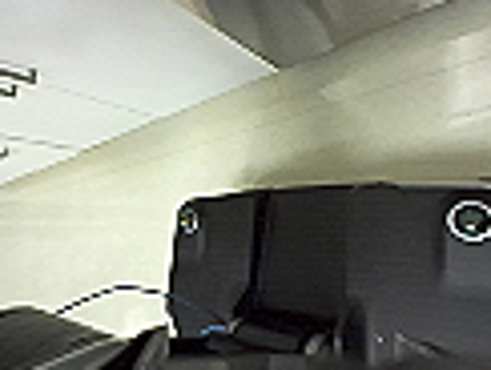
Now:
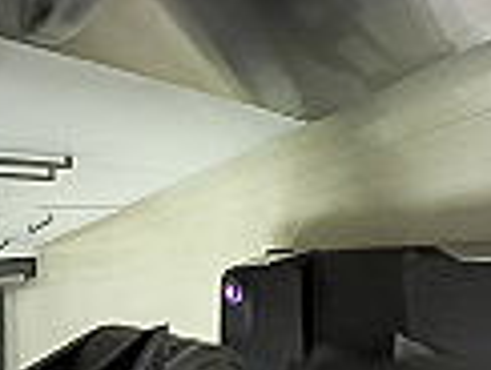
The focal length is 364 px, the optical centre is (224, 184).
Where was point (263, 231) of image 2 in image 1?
[224, 178]
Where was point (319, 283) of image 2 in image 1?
[272, 214]
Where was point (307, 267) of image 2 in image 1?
[263, 198]
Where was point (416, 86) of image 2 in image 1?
[383, 43]
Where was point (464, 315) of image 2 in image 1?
[397, 233]
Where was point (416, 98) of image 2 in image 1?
[382, 54]
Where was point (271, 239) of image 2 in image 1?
[231, 185]
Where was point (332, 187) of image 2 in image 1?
[294, 136]
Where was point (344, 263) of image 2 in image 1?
[297, 196]
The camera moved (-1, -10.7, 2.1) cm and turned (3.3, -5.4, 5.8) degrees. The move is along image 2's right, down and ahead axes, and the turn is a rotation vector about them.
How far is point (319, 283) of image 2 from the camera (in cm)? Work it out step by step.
Match in image 1: (272, 214)
Lens distortion: small
With the camera's turn undone = (272, 214) rotated by (-3.3, 5.4, -5.8) degrees = (312, 229)
Shift in y = 229 - 283 = -54 px
Pixels from centre = 229 - 184 = 45 px
Depth = (focal length * move down - pixels from centre * move ahead) / shift = (364 * (-10.7) - 45 * 2.1) / (-54) = (-3894.8 - 94.5) / (-54) = -3989.3 / (-54) = 73.9 cm
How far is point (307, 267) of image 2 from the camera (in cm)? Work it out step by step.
Match in image 1: (263, 198)
Lens distortion: small
With the camera's turn undone = (263, 198) rotated by (-3.3, 5.4, -5.8) degrees = (301, 214)
Shift in y = 214 - 267 = -53 px
Pixels from centre = 214 - 184 = 30 px
Depth = (focal length * move down - pixels from centre * move ahead) / shift = (364 * (-10.7) - 30 * 2.1) / (-53) = (-3894.8 - 63) / (-53) = -3957.8 / (-53) = 74.7 cm
